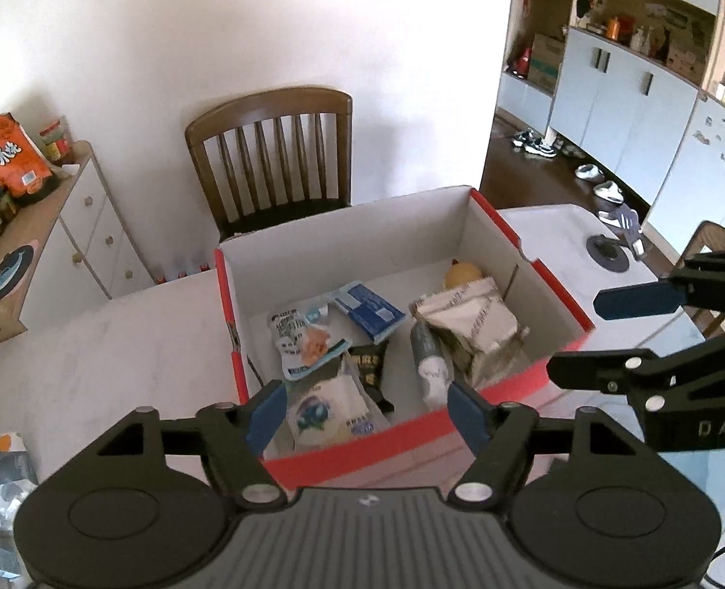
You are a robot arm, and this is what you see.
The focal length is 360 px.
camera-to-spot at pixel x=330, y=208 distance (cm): 106.6
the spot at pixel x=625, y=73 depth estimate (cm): 138.4
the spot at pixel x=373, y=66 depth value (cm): 88.9
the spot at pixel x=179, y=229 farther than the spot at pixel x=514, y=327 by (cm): 77.6
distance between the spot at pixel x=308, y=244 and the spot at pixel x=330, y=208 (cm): 73.7
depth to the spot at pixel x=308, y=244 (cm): 36.0
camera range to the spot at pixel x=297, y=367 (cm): 33.2
